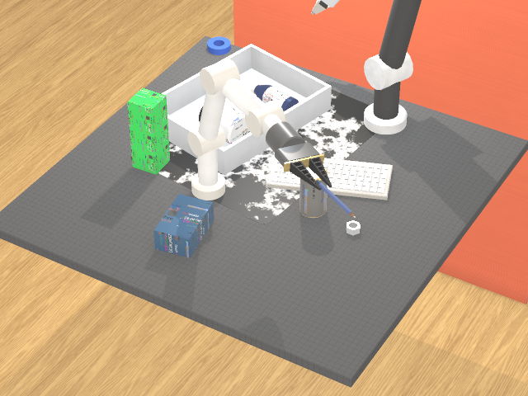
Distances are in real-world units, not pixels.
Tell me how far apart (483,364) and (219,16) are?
6.787ft

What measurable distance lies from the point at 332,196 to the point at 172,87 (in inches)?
34.73

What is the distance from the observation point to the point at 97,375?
12.848 ft

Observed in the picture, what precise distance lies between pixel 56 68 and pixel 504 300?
6.471ft

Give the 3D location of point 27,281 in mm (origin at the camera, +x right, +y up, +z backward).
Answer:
(-729, -258, -4226)

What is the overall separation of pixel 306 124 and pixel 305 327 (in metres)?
0.765

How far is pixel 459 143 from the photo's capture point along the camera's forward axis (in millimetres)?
3562

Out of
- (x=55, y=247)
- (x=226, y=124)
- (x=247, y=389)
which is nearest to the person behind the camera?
(x=55, y=247)

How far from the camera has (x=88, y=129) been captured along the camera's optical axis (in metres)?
4.840

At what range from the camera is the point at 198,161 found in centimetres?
334.1

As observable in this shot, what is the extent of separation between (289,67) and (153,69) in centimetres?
151.1

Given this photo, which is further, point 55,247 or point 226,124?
point 226,124

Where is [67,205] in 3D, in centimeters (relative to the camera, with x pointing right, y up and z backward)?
(-48.4, -1.9, -337.2)

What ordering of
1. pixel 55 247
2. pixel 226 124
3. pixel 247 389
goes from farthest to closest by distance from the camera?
pixel 247 389 → pixel 226 124 → pixel 55 247

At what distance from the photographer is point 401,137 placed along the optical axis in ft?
11.762

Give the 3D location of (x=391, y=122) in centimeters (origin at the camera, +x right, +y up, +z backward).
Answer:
(33.3, 19.7, -357.6)

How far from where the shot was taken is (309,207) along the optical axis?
3306 mm

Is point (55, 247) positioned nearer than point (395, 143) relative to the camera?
Yes

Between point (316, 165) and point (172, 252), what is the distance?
1.484 feet

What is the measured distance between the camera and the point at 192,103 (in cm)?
370.3

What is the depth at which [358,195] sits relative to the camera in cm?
338.5

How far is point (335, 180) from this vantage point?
341.8cm

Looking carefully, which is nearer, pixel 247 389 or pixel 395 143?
pixel 395 143
